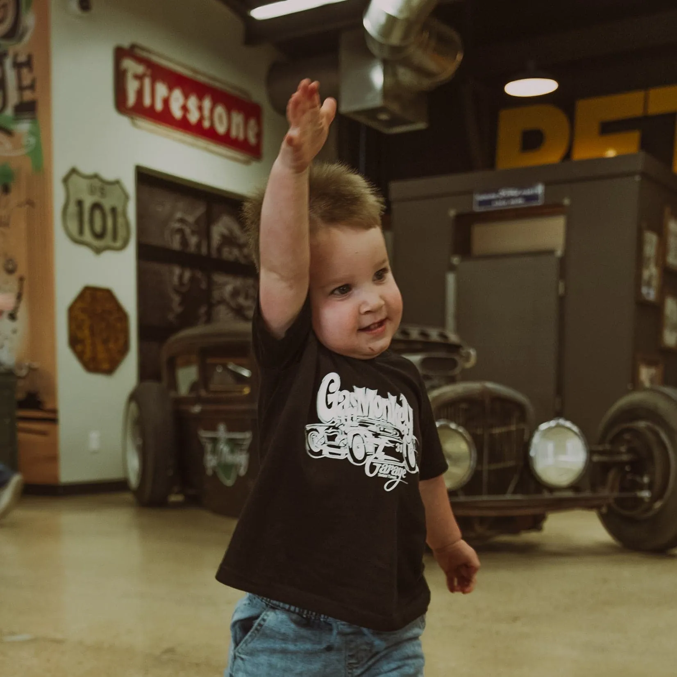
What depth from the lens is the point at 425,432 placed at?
4.50 feet

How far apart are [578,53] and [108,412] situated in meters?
5.74

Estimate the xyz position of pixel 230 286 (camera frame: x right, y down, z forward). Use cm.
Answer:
(-107, -52, 831)

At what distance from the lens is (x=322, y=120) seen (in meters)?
1.08

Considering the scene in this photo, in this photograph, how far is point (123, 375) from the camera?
6922 mm

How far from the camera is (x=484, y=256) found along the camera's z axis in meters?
6.59

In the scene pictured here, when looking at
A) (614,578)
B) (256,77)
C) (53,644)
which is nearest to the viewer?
(53,644)

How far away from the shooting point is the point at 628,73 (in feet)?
29.2

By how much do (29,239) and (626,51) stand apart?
6.30 meters

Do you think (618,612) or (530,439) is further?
(530,439)

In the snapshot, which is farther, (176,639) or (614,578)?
(614,578)

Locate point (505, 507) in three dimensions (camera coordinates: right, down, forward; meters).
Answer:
(0.68, 0.69, 3.42)

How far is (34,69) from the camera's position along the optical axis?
643 centimetres

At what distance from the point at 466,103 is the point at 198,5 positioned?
121 inches

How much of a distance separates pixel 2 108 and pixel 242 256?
107 inches

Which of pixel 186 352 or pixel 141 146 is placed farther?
pixel 141 146

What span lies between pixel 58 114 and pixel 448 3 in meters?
3.54

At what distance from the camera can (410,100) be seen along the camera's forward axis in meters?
7.25

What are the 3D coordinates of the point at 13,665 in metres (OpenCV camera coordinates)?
(-0.85, 0.86, 2.19)

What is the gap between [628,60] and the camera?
8.88 m

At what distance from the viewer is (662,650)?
7.73 feet

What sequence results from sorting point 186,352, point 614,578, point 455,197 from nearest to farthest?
point 614,578
point 186,352
point 455,197

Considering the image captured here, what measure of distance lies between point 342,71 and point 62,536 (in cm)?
460
